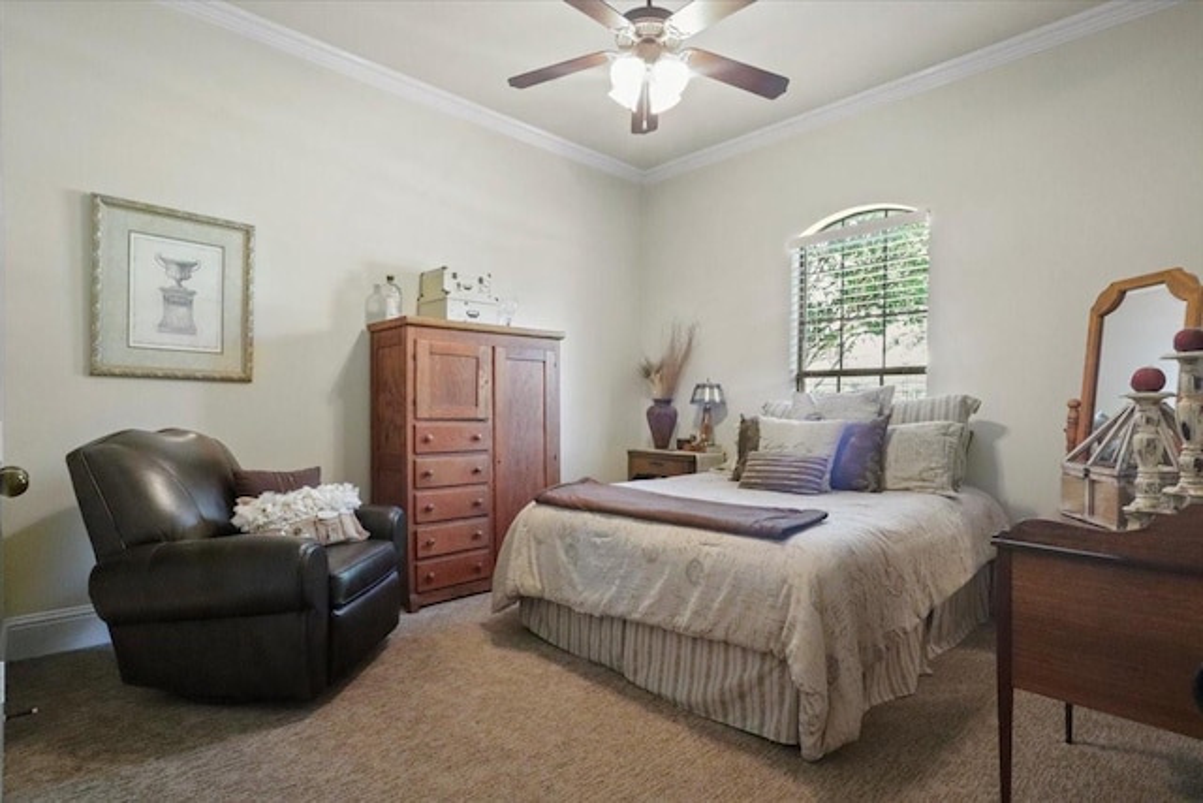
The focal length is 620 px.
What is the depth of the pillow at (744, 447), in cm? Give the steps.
Edges: (747, 416), (738, 481)
Real span ~ 38.4 cm
Apparent span = sqrt((747 - 738)**2 + (481 - 416)**2) = 66 px
Depth = focal length * real span / apparent span = 620 * 38.4 / 66 = 360.7 cm
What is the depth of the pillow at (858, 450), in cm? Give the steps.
Edges: (860, 421), (860, 492)
Real span ~ 36.1 cm
Apparent span = 492 - 421 = 71 px
Depth = focal length * real span / apparent span = 620 * 36.1 / 71 = 315.2 cm
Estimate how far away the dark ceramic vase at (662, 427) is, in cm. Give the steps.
Edges: (662, 398), (662, 449)
Real span ~ 39.6 cm
Apparent span = 449 - 398 = 51 px
Depth = focal length * real span / apparent span = 620 * 39.6 / 51 = 481.4 cm
